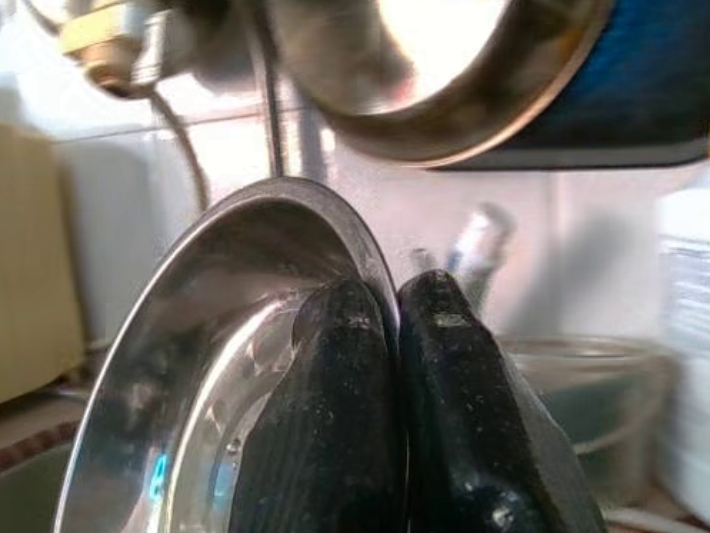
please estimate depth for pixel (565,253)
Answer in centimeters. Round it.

about 42 centimeters

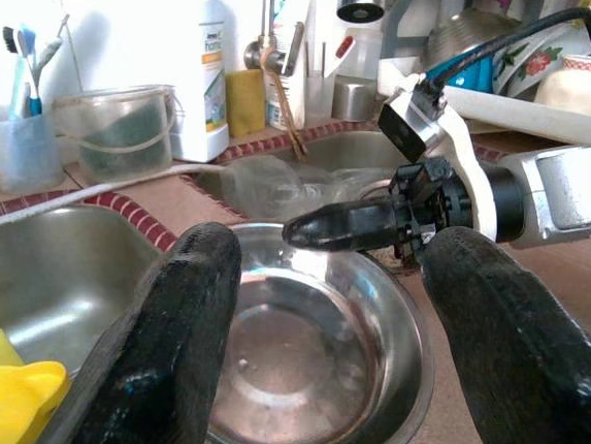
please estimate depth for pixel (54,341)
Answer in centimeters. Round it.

about 45 centimeters

